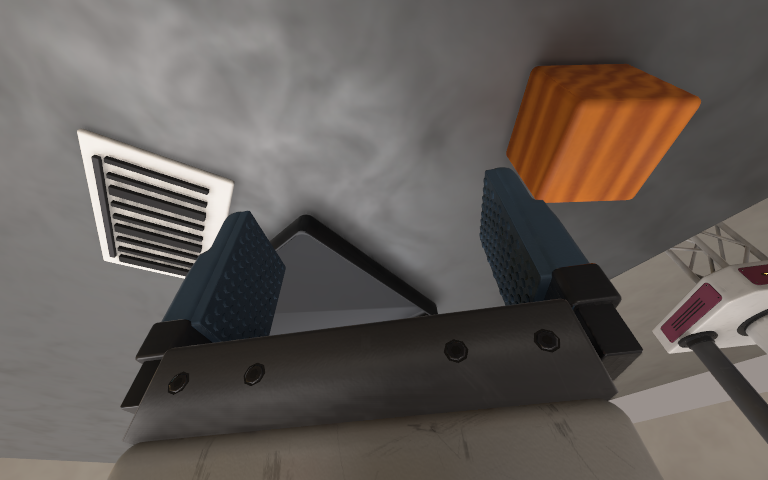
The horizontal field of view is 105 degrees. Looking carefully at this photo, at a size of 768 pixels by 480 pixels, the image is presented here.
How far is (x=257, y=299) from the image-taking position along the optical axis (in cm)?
11.8

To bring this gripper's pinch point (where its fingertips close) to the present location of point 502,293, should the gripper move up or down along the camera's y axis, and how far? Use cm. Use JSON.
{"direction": "down", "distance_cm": 2.7}

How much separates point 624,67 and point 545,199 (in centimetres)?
8.7

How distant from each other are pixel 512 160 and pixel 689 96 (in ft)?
0.284

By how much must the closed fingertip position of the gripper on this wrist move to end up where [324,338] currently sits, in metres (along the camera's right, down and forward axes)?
(-0.008, 0.029, -0.064)

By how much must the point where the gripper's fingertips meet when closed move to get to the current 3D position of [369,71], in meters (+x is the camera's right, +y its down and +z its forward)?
(-0.003, -0.093, 0.046)

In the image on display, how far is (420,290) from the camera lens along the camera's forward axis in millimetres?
337

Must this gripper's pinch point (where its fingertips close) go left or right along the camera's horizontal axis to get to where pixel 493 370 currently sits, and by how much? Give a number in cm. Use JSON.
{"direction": "right", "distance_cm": 2.6}

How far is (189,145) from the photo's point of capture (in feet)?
0.671

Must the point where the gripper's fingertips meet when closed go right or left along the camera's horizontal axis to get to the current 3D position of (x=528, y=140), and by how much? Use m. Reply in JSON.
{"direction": "right", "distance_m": 0.094}

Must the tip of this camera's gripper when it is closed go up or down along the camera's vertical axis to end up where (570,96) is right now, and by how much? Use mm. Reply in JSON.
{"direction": "up", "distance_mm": 63}

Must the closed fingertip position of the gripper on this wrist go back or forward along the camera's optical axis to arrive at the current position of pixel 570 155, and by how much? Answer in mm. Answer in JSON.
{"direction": "forward", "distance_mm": 23}

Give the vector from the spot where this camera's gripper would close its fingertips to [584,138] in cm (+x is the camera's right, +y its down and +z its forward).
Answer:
(10.5, -4.4, 1.7)

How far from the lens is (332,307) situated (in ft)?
1.139

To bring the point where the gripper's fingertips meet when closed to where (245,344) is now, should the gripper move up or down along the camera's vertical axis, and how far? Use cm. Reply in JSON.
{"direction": "down", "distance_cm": 3.1}

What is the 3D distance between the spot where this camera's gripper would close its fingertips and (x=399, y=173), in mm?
107

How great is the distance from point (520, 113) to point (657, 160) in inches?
3.05

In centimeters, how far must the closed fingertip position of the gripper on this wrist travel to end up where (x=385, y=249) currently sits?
15.7

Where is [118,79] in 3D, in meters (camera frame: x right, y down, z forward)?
(-0.156, -0.094, 0.174)

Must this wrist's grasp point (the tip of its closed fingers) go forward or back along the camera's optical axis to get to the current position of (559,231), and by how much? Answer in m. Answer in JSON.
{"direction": "back", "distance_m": 0.046}
